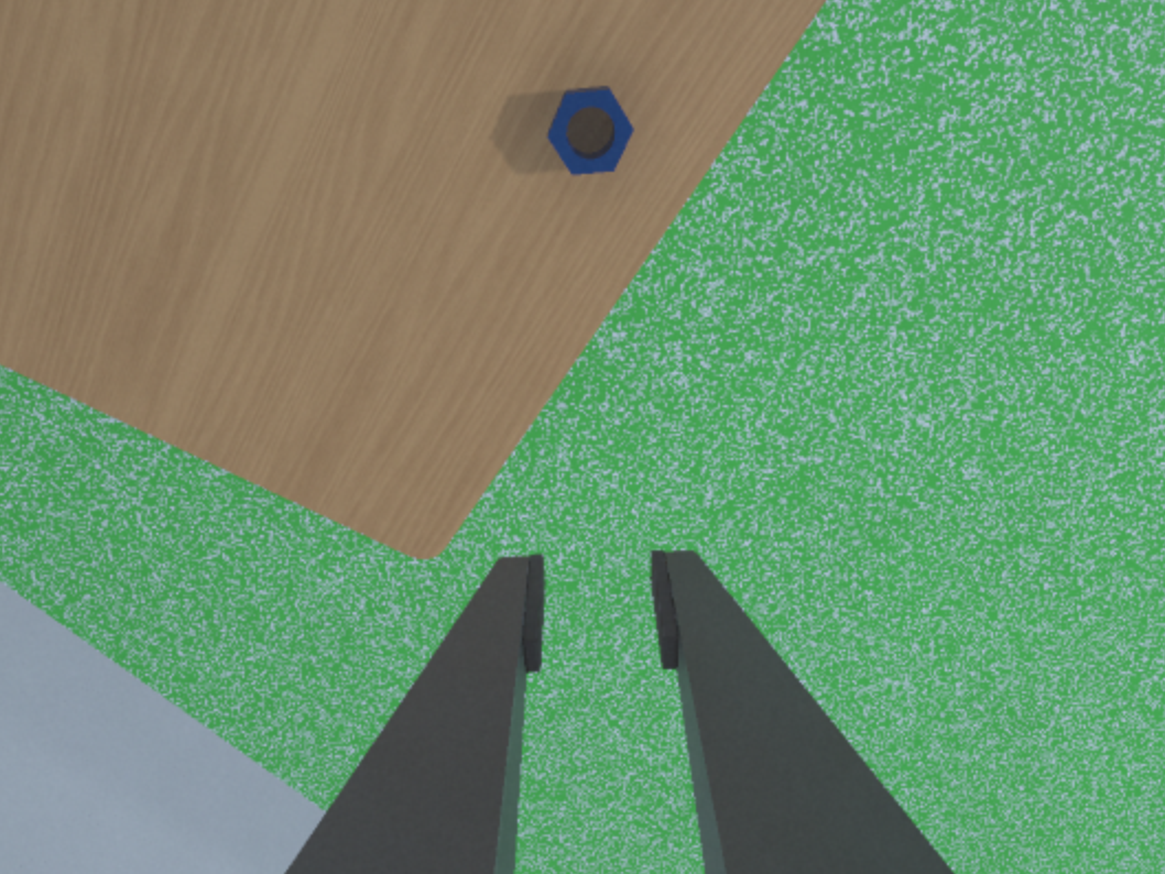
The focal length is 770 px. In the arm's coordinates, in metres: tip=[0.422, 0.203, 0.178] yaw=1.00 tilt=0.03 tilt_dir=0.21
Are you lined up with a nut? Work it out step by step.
Nut: pixel (608, 150)
Going straight down, the gripper lands at: (577, 309)
Offset right in the image ≈ 0.010 m
Offset up in the image ≈ 0.046 m
Image right, in the arm's axes = (cos(yaw), sin(yaw)) = (cos(1.00), sin(1.00)) = (0.540, 0.841)
Image up, in the arm's axes = (-sin(yaw), cos(yaw)) = (-0.841, 0.540)
Move = offset right · image right + offset up · image up = 0.010 · (0.540, 0.841) + 0.046 · (-0.841, 0.540) = (-0.033, 0.033) m
New position = tip + move = (0.422, 0.203) + (-0.033, 0.033) = (0.389, 0.236) m
Distance to move = √((-0.033)² + 0.033²) = 0.047 m
Lined up (within 0.02 m)? 0.047 ≥ 0.02, so no
